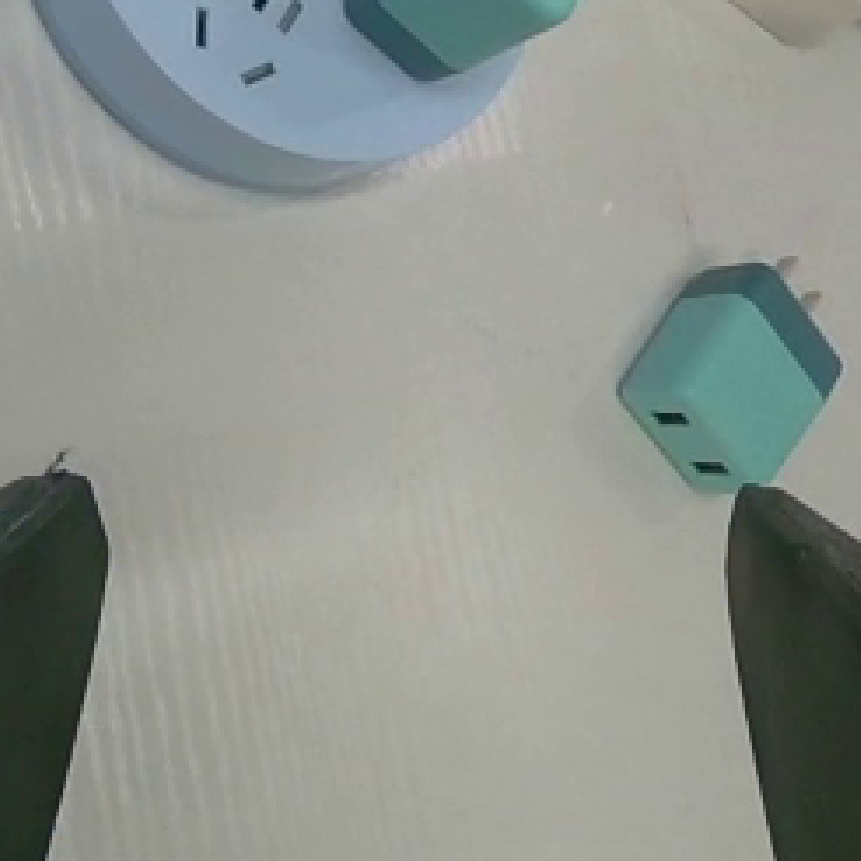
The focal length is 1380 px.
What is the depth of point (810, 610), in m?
0.113
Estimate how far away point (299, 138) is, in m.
0.263
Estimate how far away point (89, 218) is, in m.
0.268
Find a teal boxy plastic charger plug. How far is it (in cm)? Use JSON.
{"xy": [733, 376], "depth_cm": 32.8}
